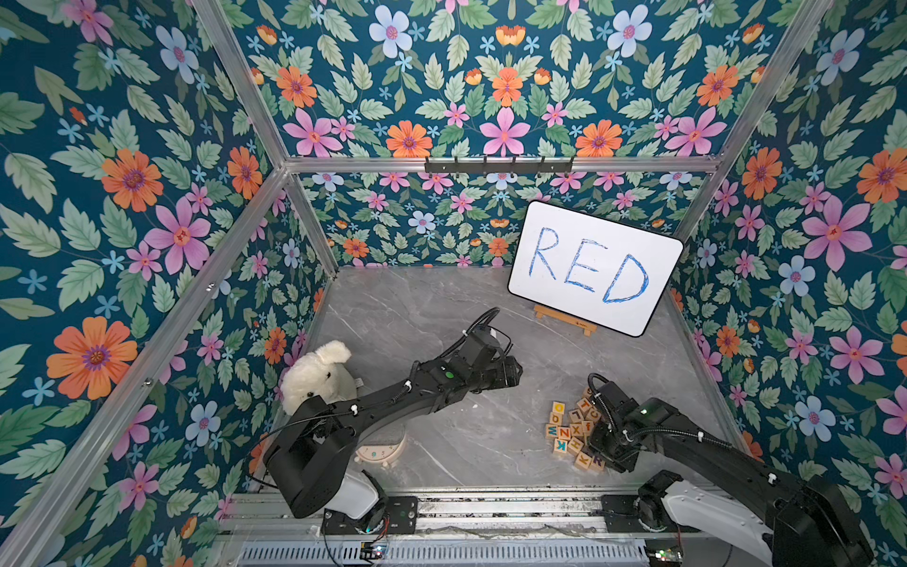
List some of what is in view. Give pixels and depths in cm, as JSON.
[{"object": "white whiteboard with RED", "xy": [618, 287], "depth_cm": 95.1}]
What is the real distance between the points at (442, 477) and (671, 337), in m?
0.774
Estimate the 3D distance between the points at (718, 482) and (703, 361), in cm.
64.3
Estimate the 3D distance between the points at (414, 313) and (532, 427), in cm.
49.9
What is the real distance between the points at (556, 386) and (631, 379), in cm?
21.7
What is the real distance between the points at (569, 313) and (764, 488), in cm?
63.0
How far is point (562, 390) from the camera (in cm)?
94.3
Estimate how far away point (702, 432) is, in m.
0.544
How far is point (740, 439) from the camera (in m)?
0.911
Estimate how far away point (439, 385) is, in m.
0.586
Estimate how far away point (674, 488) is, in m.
0.639
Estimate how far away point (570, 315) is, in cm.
103.5
